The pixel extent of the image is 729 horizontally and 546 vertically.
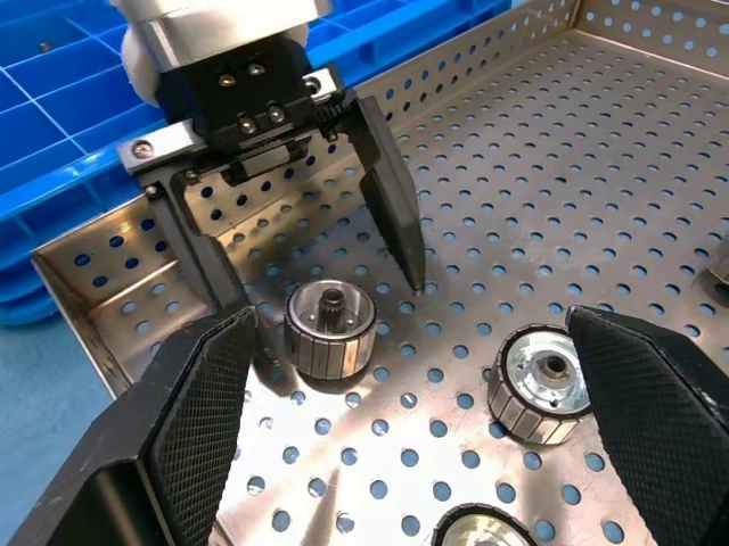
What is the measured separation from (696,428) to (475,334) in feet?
0.42

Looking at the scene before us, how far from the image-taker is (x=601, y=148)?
0.879 ft

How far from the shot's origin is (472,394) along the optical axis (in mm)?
175

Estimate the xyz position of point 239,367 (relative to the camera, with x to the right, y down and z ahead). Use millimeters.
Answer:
(-24, 19, 89)

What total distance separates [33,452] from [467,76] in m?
0.32

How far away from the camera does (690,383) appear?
65mm

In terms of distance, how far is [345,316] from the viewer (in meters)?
0.17

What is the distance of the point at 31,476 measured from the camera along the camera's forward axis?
0.15 metres

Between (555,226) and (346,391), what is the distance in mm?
138

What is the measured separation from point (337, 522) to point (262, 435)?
0.04 meters

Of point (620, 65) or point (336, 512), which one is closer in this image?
point (336, 512)

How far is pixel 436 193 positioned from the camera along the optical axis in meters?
0.25

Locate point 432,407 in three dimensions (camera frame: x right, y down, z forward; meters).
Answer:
(0.029, 0.052, 0.172)

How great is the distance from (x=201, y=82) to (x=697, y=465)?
15.0 cm

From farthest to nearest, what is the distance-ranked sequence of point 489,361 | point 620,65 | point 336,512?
point 620,65
point 489,361
point 336,512

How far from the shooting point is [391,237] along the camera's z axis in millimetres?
184

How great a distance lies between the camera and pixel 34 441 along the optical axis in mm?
163

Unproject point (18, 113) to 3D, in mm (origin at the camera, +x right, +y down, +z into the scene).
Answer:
(-195, -92, 252)

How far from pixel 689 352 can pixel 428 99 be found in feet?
0.82

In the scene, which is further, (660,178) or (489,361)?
(660,178)

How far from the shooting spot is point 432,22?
28.0cm

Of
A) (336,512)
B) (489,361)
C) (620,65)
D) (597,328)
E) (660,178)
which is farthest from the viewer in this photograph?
(620,65)

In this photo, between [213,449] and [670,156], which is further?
[670,156]
